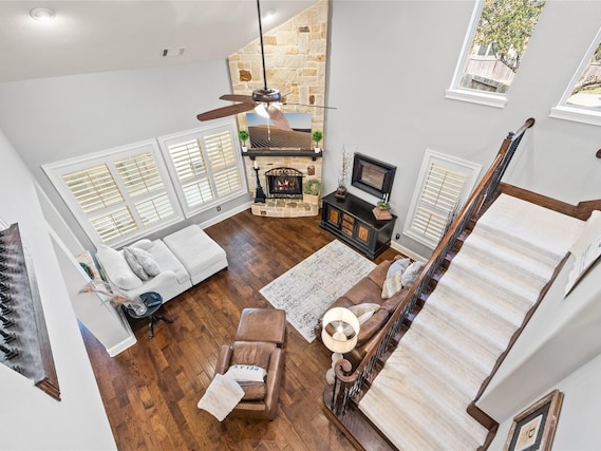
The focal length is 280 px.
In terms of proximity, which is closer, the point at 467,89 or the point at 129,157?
the point at 467,89

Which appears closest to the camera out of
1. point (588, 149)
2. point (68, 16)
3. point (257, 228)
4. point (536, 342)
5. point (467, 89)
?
point (536, 342)

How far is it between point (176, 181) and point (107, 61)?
2.18 m

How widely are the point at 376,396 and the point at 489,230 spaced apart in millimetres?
2260

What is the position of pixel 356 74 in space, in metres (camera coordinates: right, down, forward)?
(0.96, -2.55, 4.63)

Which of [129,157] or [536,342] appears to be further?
[129,157]

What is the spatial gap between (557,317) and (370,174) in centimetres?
395

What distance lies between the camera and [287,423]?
10.7 ft

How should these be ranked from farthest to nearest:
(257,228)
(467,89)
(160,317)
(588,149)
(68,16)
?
(257,228) → (160,317) → (467,89) → (588,149) → (68,16)

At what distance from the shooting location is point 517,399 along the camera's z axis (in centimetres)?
208

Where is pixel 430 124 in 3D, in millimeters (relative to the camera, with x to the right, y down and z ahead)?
(1949, -1514, 4052)

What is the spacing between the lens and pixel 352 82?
15.6 ft

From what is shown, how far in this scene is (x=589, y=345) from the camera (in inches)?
56.4

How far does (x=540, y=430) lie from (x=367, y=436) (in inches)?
72.7

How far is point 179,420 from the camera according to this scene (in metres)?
3.32

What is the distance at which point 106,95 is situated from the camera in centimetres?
412

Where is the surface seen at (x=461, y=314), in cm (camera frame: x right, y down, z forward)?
(171, 94, 287)

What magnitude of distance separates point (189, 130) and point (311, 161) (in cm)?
246

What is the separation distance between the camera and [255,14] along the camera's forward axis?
3.74 m

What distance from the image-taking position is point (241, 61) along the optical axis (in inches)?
198

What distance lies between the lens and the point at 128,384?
3681mm

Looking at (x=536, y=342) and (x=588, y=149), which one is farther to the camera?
(x=588, y=149)

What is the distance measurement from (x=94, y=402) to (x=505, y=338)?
3.52 meters
